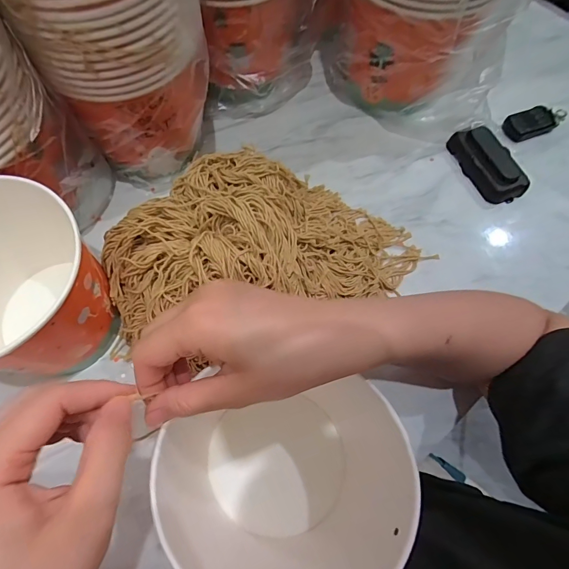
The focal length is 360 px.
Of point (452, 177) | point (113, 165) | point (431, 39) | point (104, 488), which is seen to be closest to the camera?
point (104, 488)

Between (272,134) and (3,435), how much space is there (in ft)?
1.516

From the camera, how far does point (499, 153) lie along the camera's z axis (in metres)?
0.481

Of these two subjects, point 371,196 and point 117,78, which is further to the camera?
point 371,196

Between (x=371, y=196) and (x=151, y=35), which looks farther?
(x=371, y=196)

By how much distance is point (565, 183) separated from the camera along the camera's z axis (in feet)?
1.530

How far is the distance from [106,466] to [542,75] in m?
0.826

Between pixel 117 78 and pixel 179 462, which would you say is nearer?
pixel 179 462

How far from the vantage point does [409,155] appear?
503 millimetres

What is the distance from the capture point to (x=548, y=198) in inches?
18.26

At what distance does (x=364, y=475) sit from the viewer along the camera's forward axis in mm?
328

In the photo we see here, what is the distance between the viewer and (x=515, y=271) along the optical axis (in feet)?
1.459

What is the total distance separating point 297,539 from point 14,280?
394 mm

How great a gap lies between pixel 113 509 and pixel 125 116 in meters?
0.342

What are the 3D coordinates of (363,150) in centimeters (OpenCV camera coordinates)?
(10.0, -17.4, 50.5)

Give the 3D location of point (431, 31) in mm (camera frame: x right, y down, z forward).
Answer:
(142, -247, 394)

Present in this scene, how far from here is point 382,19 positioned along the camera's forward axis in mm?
417

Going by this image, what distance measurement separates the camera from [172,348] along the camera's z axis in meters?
0.189

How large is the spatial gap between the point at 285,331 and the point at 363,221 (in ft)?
0.965

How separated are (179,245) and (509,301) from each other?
28.4 centimetres

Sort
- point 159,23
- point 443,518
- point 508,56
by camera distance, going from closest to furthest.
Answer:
point 443,518 → point 159,23 → point 508,56

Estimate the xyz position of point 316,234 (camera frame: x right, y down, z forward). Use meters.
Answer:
(0.030, -0.048, 0.376)

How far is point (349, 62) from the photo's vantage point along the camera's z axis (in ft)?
1.602
